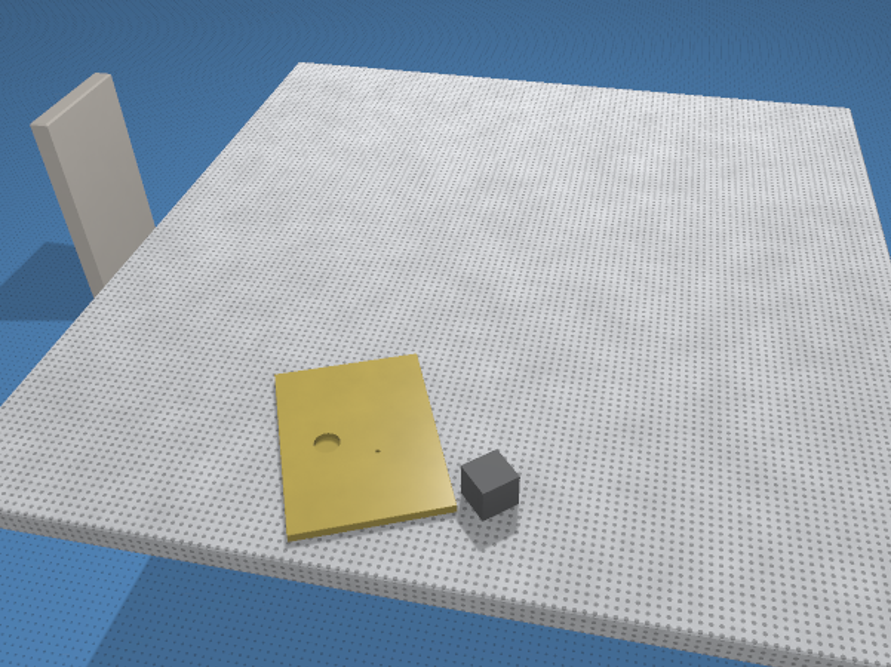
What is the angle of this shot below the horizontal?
40 deg

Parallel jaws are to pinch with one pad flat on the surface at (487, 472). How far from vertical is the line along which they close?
0 deg

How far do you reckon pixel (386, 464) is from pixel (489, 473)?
11.0 centimetres

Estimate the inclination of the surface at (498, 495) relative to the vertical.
1 deg

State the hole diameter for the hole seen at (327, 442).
2.6 centimetres

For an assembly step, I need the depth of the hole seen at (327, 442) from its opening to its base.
0.6 centimetres

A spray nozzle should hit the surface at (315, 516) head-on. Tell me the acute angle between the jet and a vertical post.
0 deg

